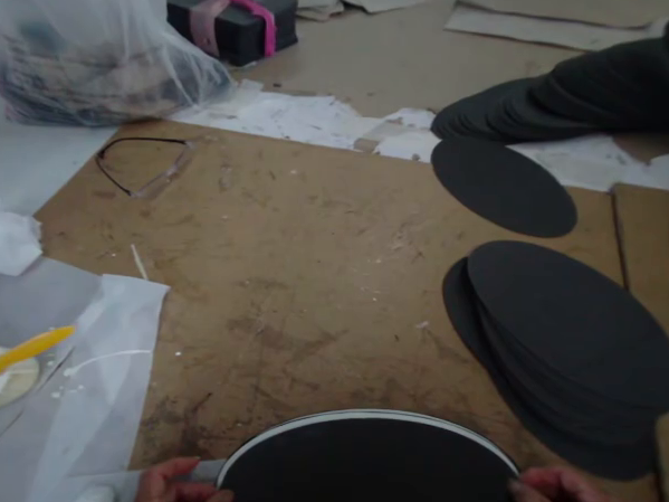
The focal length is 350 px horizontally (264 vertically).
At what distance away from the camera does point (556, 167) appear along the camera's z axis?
553 mm

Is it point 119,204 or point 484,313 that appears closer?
point 484,313

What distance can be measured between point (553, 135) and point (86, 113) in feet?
2.229

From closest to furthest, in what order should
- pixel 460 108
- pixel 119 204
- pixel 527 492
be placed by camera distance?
pixel 527 492 → pixel 119 204 → pixel 460 108

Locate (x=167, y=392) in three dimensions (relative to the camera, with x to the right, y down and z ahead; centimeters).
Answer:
(-16.4, 18.3, 30.1)

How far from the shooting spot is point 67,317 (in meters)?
0.336

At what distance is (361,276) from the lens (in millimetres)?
410

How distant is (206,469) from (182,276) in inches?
10.28

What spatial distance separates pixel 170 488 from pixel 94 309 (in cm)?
23.9

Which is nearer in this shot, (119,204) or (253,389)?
(253,389)

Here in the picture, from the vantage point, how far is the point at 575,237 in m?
0.467

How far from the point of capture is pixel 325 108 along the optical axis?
0.620 m

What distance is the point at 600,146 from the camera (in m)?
0.595

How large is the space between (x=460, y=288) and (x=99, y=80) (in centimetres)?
58.3

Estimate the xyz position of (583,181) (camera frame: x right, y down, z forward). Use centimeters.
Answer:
(33.0, -11.5, 53.6)

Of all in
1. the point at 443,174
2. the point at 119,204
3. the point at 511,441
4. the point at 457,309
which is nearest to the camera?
the point at 511,441

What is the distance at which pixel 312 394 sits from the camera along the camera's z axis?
312 millimetres

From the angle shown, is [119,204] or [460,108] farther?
[460,108]

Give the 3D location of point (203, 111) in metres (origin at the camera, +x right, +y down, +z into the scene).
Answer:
(-0.205, -0.276, 0.582)

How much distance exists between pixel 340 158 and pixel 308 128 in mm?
96

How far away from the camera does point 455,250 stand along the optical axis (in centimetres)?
44.6

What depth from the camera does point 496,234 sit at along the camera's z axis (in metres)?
0.467

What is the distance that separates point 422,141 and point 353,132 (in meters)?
0.104
